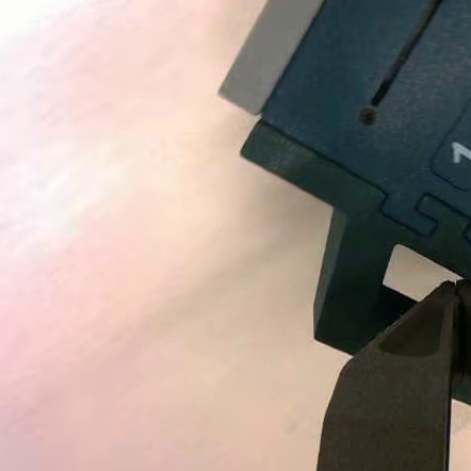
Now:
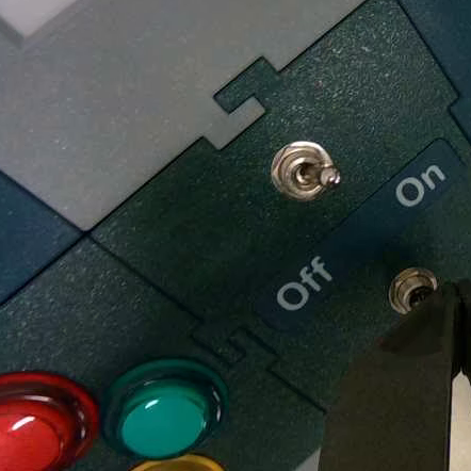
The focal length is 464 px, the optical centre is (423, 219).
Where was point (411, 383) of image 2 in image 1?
on the gripper
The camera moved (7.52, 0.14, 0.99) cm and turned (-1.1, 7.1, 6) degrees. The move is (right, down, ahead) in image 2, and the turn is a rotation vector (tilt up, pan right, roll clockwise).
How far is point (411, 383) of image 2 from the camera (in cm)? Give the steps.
Match in image 1: it moves with the camera, so can't triangulate
Depth by eye: about 7.8 cm
